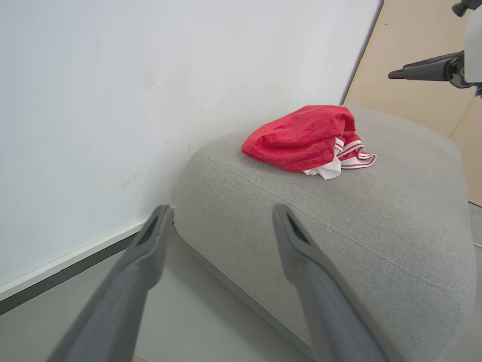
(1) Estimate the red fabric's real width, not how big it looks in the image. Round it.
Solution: 7 in
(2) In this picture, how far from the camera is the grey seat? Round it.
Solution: 15 in
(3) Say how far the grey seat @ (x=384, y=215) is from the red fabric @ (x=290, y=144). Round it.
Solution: 8 in
